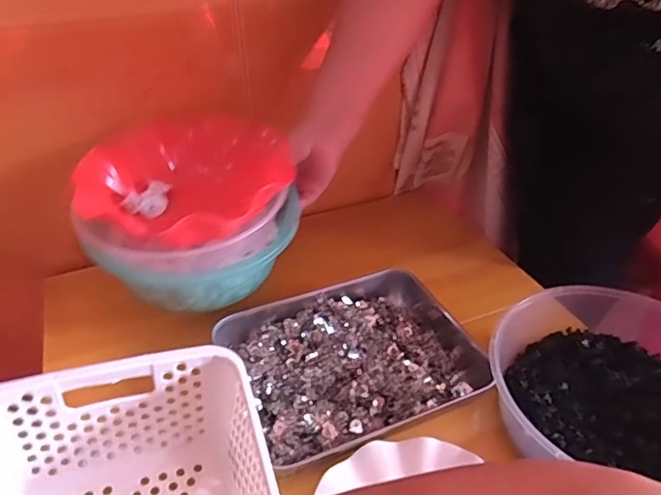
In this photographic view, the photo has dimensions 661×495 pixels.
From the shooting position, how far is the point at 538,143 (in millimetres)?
711

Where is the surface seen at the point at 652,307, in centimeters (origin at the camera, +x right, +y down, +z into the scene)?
(34.4, 6.4, 56.3)

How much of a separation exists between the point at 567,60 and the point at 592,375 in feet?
1.164

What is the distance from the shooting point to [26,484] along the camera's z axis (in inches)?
17.12

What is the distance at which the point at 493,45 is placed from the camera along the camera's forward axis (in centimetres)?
71.7

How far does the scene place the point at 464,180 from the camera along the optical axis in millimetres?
850

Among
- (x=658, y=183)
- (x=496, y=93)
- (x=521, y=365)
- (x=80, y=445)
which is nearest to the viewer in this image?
(x=80, y=445)

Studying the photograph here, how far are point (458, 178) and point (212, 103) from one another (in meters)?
0.406

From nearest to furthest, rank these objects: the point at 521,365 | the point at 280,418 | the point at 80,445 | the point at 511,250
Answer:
the point at 80,445
the point at 280,418
the point at 521,365
the point at 511,250

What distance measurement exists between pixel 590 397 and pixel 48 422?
496mm

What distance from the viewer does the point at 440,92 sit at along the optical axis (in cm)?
76.3

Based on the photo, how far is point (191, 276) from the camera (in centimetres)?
55.5

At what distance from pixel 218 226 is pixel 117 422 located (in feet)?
0.647

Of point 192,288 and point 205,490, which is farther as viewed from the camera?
point 192,288

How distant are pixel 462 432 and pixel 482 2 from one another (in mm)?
521

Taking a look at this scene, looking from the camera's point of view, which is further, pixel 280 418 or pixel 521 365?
pixel 521 365

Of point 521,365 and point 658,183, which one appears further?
point 658,183

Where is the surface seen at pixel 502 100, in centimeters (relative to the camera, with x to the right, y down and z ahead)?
(24.0, -20.6, 73.7)

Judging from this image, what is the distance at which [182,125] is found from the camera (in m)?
0.644

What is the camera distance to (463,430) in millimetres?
551

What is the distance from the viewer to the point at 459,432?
552mm

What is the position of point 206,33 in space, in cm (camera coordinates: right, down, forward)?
(-15.1, -26.1, 64.2)

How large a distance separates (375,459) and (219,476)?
13.8 cm
